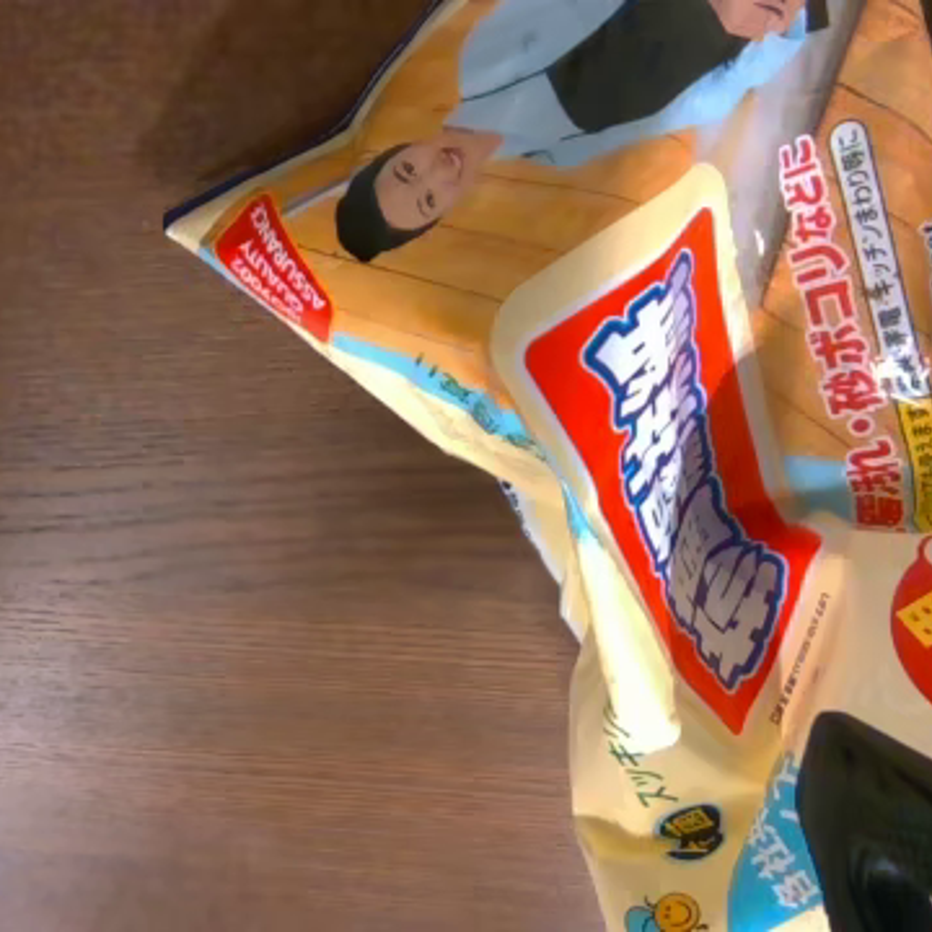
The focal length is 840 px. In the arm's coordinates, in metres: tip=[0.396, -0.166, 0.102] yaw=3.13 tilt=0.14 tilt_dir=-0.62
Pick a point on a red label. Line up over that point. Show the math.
Red label: pixel (255, 249)
Spot straight below the gripper: (446, 442)
Gap right in the picture: about -0.034 m
Gap up in the picture: about 0.048 m
Picture right, in the arm's axes = (cos(yaw), sin(yaw)) = (cos(3.13), sin(3.13)) = (-1.000, 0.012)
Picture up, in the arm's axes = (-sin(yaw), cos(yaw)) = (-0.012, -1.000)
Move = gap right * picture right + gap up * picture up = -0.034 * (-1.000, 0.012) + 0.048 * (-0.012, -1.000) = (0.033, -0.048) m
New position = tip + move = (0.396, -0.166) + (0.033, -0.048) = (0.429, -0.214) m
Length of the move = sqrt(0.033^2 + (-0.048)^2) = 0.058 m
Lined up to begin with (within 0.02 m)? 0.058 >= 0.02, so no
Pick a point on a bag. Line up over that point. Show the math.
Bag: pixel (625, 247)
Spot straight below the gripper: (446, 442)
Gap right in the picture: about 0.027 m
Gap up in the picture: about 0.051 m
Picture right, in the arm's axes = (cos(yaw), sin(yaw)) = (cos(3.13), sin(3.13)) = (-1.000, 0.012)
Picture up, in the arm's axes = (-sin(yaw), cos(yaw)) = (-0.012, -1.000)
Move = gap right * picture right + gap up * picture up = 0.027 * (-1.000, 0.012) + 0.051 * (-0.012, -1.000) = (-0.028, -0.051) m
New position = tip + move = (0.396, -0.166) + (-0.028, -0.051) = (0.368, -0.217) m
Length of the move = sqrt((-0.028)^2 + (-0.051)^2) = 0.058 m
Lined up to begin with (within 0.02 m)? 0.058 >= 0.02, so no
